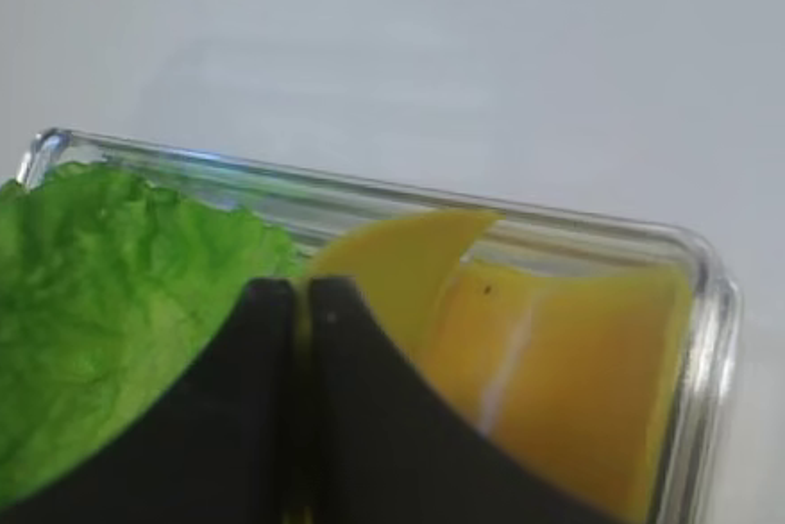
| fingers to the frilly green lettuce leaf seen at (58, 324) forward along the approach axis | 11.7 centimetres |
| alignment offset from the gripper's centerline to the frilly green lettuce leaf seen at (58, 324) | Left 7.1 centimetres and down 7.0 centimetres |
